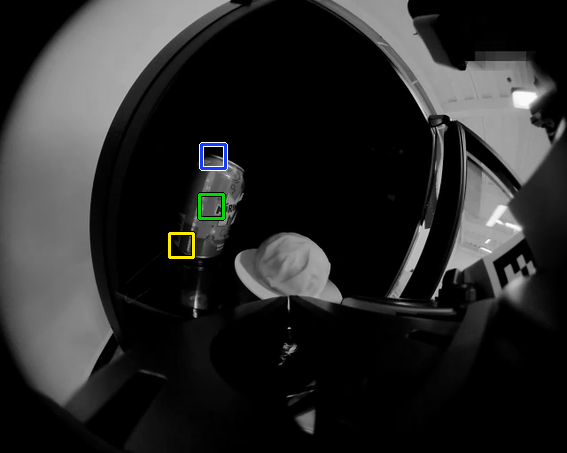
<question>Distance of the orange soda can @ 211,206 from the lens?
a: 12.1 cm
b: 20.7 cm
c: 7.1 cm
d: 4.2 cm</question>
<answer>a: 12.1 cm</answer>
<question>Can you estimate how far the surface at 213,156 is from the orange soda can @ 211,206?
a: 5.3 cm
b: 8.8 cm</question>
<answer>a: 5.3 cm</answer>
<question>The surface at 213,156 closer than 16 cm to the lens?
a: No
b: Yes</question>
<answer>b: Yes</answer>
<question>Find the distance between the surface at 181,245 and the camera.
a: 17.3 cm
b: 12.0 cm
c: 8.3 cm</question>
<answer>b: 12.0 cm</answer>
